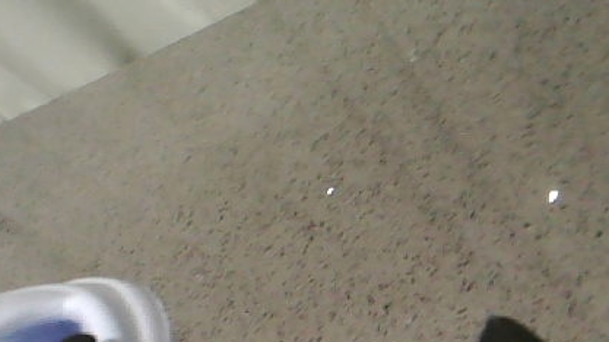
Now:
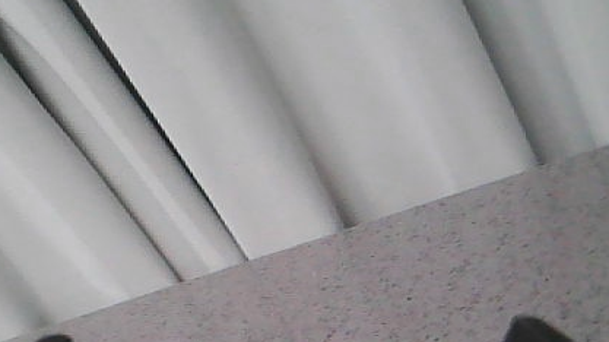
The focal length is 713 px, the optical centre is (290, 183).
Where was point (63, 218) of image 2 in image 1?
out of view
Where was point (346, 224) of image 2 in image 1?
out of view
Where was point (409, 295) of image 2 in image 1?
out of view
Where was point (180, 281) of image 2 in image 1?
out of view
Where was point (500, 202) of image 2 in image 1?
out of view
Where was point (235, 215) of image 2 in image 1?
out of view
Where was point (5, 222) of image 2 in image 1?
out of view
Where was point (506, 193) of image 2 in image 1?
out of view
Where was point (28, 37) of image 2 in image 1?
out of view
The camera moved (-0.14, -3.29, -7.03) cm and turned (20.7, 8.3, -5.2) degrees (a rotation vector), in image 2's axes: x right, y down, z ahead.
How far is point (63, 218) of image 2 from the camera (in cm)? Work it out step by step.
Same point in image 1: out of view, so can't triangulate
Depth by eye ≈ 66.0 cm
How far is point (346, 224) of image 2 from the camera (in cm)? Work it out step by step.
Same point in image 1: out of view, so can't triangulate
Depth by eye ≈ 62.4 cm
